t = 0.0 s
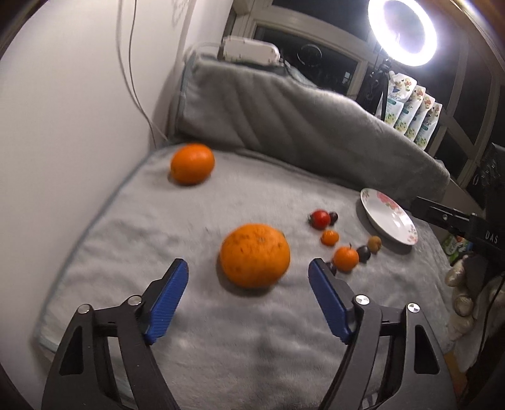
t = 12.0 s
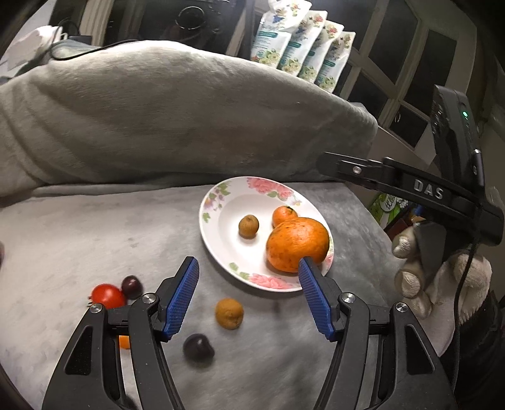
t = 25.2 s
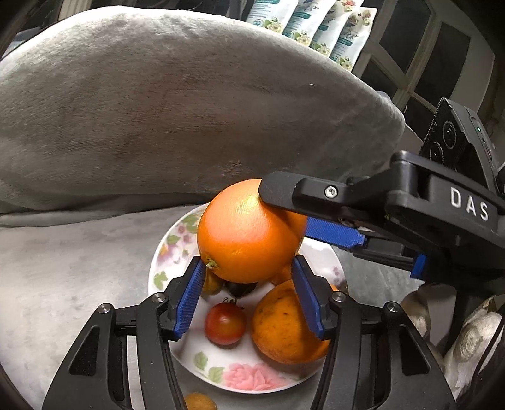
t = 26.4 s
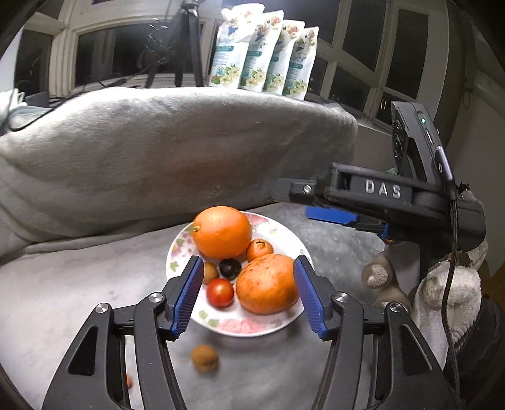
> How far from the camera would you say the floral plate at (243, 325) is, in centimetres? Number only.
17.0
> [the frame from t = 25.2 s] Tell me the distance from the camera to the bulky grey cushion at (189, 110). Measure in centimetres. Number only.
12.5
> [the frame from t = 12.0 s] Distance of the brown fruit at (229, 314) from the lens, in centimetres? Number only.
15.3
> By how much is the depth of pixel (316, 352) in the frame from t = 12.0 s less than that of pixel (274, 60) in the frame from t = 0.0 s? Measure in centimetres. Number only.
16.0
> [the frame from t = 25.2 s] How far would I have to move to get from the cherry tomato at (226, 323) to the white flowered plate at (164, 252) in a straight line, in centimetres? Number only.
7.1
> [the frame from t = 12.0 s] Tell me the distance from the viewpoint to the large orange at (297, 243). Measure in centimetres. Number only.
18.0
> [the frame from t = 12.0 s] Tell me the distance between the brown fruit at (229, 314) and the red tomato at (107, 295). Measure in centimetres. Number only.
11.1
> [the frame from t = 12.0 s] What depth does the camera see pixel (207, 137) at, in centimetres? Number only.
23.5
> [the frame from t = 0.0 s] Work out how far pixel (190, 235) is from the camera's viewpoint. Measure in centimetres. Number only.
22.9
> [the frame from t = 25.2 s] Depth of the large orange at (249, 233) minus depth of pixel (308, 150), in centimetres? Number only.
-13.0
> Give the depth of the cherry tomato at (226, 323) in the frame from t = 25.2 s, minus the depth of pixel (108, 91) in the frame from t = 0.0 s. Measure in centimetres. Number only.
-5.0
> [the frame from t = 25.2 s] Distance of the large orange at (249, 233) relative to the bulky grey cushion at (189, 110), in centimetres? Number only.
10.0
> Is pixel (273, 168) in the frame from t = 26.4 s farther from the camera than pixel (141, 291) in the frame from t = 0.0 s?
yes
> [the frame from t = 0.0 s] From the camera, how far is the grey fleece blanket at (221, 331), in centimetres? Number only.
15.3
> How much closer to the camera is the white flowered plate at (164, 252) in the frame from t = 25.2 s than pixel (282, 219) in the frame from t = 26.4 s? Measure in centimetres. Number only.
20.1
